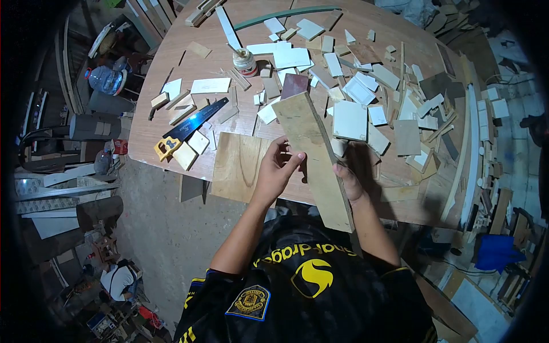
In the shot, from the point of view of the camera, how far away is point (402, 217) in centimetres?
68.2

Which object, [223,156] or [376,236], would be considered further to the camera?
[223,156]

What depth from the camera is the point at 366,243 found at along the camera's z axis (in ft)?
1.21

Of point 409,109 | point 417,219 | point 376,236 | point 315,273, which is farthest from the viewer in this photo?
point 417,219

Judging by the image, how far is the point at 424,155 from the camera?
1.863ft

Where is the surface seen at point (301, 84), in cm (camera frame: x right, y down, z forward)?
(6.9, -36.3, 61.8)

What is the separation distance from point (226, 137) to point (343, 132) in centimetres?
45.6

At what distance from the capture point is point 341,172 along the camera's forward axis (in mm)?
315

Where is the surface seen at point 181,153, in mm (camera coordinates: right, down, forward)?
(-456, -106, 679)

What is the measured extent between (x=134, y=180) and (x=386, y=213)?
8.099ft

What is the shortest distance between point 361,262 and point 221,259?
0.30 metres

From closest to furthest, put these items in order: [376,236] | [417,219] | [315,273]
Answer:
[315,273] < [376,236] < [417,219]

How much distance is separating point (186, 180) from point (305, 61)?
3.651 ft

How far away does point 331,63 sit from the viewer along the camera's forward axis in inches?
23.81

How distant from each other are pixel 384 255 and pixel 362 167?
1.259ft

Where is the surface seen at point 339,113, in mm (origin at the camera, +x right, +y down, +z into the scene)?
(203, -235, 599)

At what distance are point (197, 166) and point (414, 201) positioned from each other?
99.0cm

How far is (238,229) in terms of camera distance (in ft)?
1.14

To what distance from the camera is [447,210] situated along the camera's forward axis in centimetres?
60.8

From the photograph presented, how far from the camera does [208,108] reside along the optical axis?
66.9 centimetres

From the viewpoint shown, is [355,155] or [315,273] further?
[355,155]

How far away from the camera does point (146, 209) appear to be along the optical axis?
157.7 centimetres

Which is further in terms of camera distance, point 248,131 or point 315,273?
point 248,131
